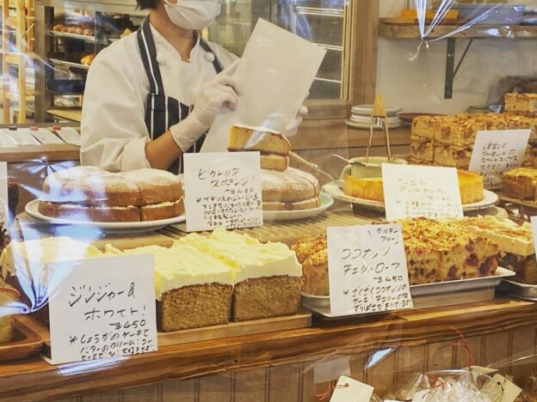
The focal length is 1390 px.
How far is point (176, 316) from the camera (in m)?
1.997
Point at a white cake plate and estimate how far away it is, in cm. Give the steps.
Pixel: (102, 225)
Endpoints: (25, 211), (183, 220)
Apparent span = sqrt((183 - 25)**2 + (220 - 211)**2) = 158 px
True span ~ 24.3 cm
Depth = focal length * true span / apparent span = 1390 * 24.3 / 158 = 213.8 cm
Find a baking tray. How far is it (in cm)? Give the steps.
Pixel: (425, 295)
Endpoints: (303, 307), (513, 274)
Apparent span = sqrt((513 - 303)**2 + (307 - 274)**2) = 213 px
True span ~ 34.4 cm
Depth = focal length * true span / apparent span = 1390 * 34.4 / 213 = 224.5 cm
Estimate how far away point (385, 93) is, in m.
2.516
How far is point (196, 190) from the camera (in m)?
2.190
